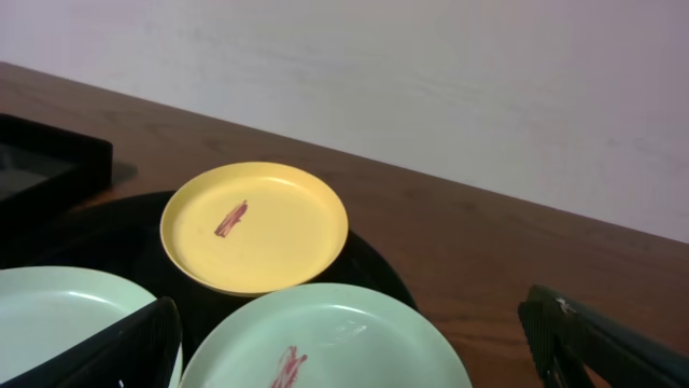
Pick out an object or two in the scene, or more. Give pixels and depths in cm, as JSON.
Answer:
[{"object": "yellow plate", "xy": [255, 225], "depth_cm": 35.9}]

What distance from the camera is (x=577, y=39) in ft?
1.51

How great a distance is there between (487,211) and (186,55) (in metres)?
0.55

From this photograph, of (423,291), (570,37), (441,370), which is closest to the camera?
(441,370)

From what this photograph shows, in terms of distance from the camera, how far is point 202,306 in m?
0.28

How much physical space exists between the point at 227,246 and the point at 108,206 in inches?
5.48

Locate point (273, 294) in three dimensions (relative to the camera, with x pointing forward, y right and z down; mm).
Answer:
(280, -54, 82)

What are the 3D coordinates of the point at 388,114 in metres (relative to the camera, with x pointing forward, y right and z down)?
(0.564, 0.075, -0.125)

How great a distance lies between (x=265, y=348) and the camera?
25.0 cm

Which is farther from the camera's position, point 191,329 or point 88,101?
point 88,101

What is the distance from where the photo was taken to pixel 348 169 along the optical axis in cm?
52.8

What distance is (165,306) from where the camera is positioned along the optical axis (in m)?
0.09

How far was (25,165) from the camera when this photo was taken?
1.294ft

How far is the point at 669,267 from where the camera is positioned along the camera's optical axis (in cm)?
46.7

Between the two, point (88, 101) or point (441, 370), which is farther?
point (88, 101)

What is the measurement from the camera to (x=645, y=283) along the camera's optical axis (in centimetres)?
42.5

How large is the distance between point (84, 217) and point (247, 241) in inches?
6.38

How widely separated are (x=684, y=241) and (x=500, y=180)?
0.29 metres
